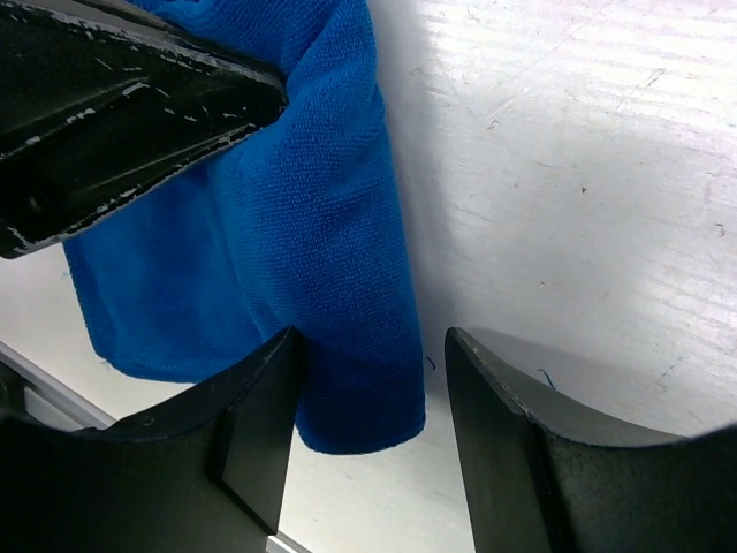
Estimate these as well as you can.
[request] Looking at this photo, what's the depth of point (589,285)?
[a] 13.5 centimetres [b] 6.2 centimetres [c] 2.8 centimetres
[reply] a
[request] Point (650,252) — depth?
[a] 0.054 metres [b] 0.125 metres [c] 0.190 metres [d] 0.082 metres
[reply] b
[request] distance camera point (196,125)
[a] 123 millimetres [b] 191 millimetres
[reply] a
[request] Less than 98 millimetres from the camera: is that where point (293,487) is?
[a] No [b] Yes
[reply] a
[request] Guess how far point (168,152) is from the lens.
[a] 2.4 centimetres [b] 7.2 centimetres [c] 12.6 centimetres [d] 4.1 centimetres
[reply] c
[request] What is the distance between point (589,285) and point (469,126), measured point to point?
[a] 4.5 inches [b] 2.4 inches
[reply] b
